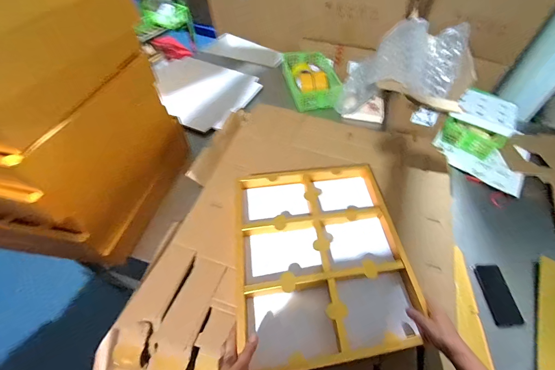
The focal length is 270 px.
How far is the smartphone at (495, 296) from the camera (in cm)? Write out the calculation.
Edges: (483, 265), (511, 326)
Actual size across the line of sight ~ 19.0 cm
Apparent size = sqrt((511 - 483)**2 + (326 - 265)**2) = 67 px
Distance = focal length * actual size / apparent size = 270 * 19.0 / 67 = 76.6 cm
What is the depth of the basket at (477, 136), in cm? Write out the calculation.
Edges: (442, 126), (502, 147)
Actual size across the line of sight ~ 25.9 cm
Apparent size = sqrt((502 - 442)**2 + (147 - 126)**2) = 64 px
Distance = focal length * actual size / apparent size = 270 * 25.9 / 64 = 109.3 cm
